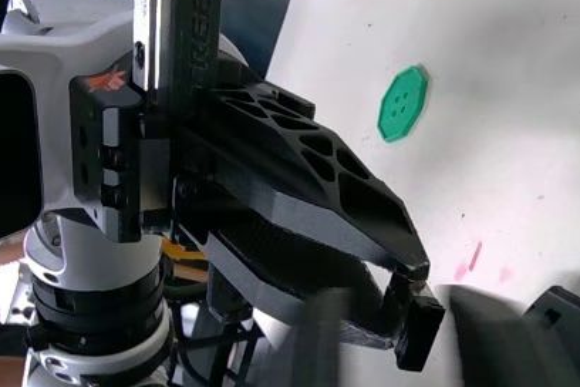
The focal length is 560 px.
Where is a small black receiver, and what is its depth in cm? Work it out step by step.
Pixel: (415, 326)
Opposite edges: (407, 370), (430, 292)
Apparent size = √((430 - 407)² + (370 - 292)²) = 81 px
Physical size ≈ 1.6 cm
Distance = focal length · physical size / apparent size = 560 · 1.6 / 81 = 11.1 cm
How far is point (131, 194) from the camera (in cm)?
13.9
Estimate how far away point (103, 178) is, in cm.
13.8
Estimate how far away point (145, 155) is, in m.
0.139
